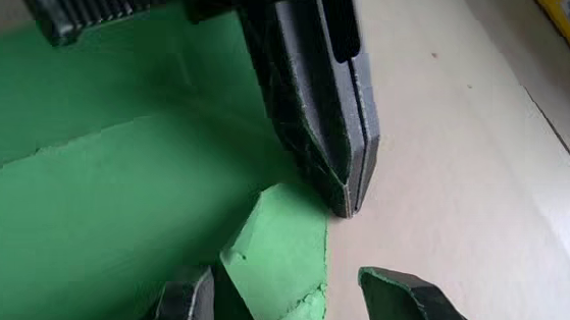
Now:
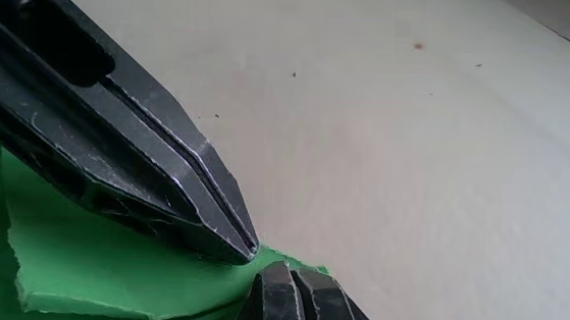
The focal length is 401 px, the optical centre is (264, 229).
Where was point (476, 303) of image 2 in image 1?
[421, 252]
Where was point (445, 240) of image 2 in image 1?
[411, 204]
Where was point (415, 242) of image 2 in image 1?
[393, 198]
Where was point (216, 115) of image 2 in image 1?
hidden
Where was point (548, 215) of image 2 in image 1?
[475, 215]
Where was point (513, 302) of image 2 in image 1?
[442, 260]
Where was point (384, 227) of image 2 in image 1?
[375, 180]
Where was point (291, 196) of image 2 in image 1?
hidden
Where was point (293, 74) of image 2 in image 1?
hidden
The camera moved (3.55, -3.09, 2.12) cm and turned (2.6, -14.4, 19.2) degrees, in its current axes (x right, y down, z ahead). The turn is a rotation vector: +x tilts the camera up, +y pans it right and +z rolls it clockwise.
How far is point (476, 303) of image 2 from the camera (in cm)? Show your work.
Same point in image 1: (421, 252)
Lens distortion: small
Without the rotation = (421, 252) rotated by (-2.6, 14.4, -19.2) degrees = (553, 195)
Parallax in y = 195 - 303 = -108 px
Pixels from centre = 195 - 229 = -34 px
Depth = (focal length * move down - pixels from centre * move ahead) / parallax = (401 * (-3.09) - (-34) * 2.12) / (-108) = (-1239.09 - (-72.08)) / (-108) = -1167.01 / (-108) = 10.8 cm
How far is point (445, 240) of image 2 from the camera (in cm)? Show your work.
Same point in image 1: (411, 204)
Lens distortion: small
Without the rotation = (411, 204) rotated by (-2.6, 14.4, -19.2) degrees = (520, 149)
Parallax in y = 149 - 240 = -91 px
Pixels from centre = 149 - 229 = -80 px
Depth = (focal length * move down - pixels from centre * move ahead) / parallax = (401 * (-3.09) - (-80) * 2.12) / (-91) = (-1239.09 - (-169.6)) / (-91) = -1069.49 / (-91) = 11.8 cm
